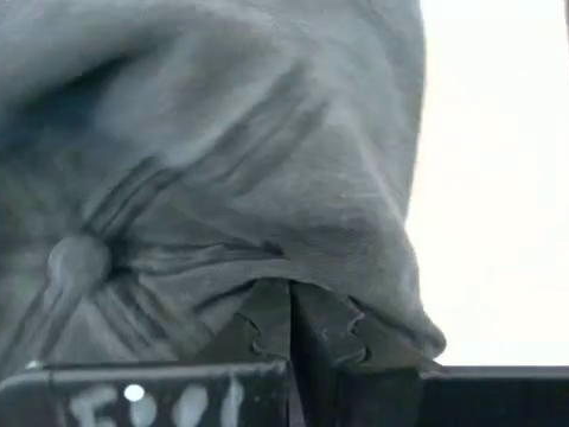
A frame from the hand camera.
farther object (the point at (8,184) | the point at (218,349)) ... the point at (8,184)
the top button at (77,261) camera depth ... 12.3 centimetres
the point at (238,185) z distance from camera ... 12.5 centimetres
